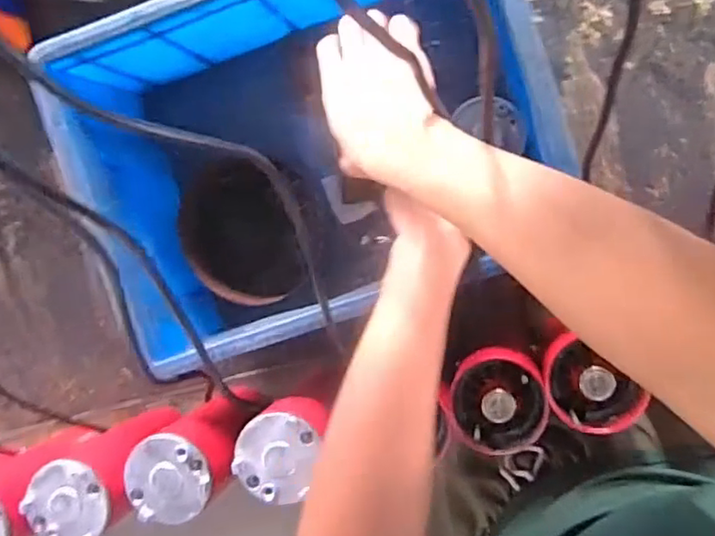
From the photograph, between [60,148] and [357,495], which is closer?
[357,495]

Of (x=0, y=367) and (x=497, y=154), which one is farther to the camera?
(x=0, y=367)

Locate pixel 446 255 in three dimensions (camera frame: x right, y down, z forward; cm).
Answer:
(6.6, -0.9, 42.6)

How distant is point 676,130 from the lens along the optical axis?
560 mm

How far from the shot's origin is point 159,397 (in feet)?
2.48

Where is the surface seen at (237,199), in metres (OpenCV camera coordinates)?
(-0.111, -0.066, 0.600)

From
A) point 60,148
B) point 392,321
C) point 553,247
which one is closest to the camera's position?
point 553,247

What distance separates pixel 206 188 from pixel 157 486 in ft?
0.90

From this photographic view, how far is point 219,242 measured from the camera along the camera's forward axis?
60.9 centimetres

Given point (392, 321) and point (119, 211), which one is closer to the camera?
point (392, 321)

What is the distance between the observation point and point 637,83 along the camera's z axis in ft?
1.84

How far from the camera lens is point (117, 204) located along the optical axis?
0.57m

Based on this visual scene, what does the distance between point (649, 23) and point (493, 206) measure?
14.81 inches

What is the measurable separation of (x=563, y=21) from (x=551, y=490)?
444 millimetres

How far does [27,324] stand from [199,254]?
0.27 m

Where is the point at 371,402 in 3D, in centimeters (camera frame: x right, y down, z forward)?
(1.1, 8.4, 37.6)

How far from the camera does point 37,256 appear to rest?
0.72m

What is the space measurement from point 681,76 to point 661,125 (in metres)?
0.05

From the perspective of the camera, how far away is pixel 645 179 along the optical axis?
0.57m

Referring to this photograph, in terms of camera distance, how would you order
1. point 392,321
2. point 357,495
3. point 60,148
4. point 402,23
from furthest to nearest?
point 60,148 > point 402,23 > point 392,321 > point 357,495

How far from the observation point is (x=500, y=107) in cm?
57.6

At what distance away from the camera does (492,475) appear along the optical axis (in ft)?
1.91

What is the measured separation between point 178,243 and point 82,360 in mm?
218
